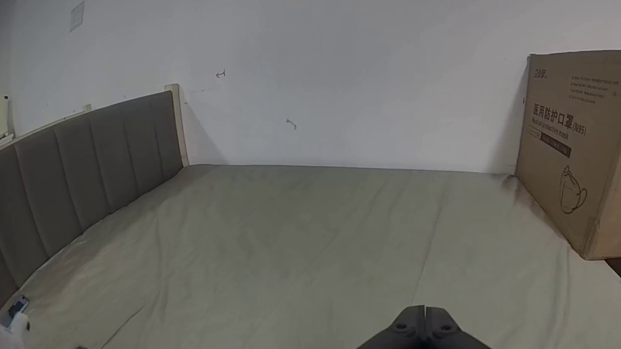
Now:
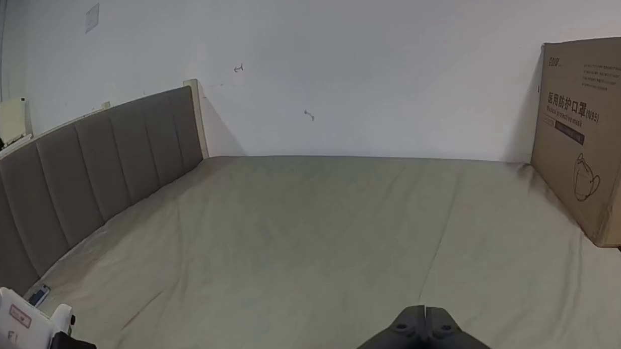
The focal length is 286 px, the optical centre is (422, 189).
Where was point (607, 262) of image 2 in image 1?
[594, 275]
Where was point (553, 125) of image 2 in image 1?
[539, 137]
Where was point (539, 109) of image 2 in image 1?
[524, 120]
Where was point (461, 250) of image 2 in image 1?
[448, 265]
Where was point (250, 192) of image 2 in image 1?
[231, 203]
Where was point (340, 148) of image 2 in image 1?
[323, 157]
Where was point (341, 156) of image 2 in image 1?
[324, 166]
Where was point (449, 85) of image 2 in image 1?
[434, 96]
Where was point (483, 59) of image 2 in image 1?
[469, 70]
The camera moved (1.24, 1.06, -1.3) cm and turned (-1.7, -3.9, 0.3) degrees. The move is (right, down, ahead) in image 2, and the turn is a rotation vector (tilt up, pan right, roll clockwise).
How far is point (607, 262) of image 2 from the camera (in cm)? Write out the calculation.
In image 1: (594, 275)
Lens distortion: too large to triangulate
Depth ~ 54.5 cm
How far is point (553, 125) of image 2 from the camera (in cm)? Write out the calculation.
In image 1: (539, 137)
Lens distortion: too large to triangulate
Depth ~ 91.3 cm
